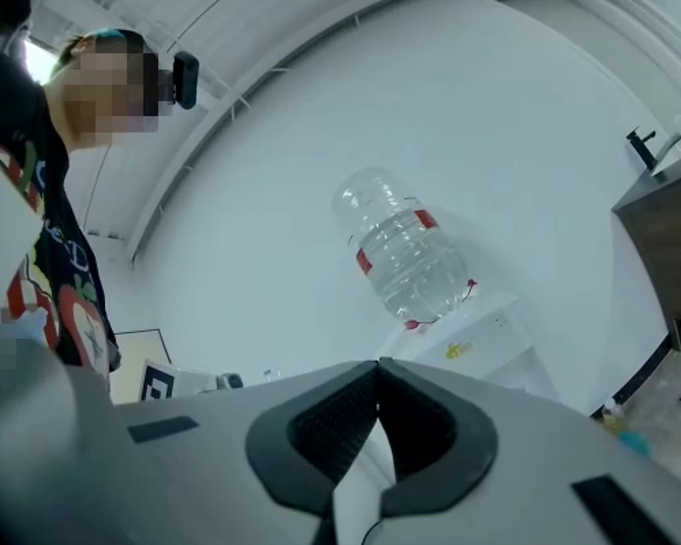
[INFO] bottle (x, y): 406,253
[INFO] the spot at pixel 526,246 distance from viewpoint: 53.6 cm
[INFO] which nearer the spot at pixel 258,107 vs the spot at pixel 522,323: the spot at pixel 522,323
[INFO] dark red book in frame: no
